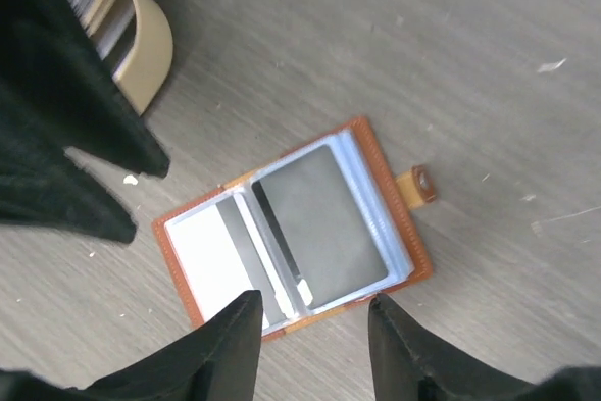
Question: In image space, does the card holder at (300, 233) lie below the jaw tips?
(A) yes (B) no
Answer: B

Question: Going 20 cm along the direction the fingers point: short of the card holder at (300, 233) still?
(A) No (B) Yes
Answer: A

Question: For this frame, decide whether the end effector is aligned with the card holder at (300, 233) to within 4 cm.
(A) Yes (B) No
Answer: B

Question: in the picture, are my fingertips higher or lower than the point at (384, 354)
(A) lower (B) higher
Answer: B

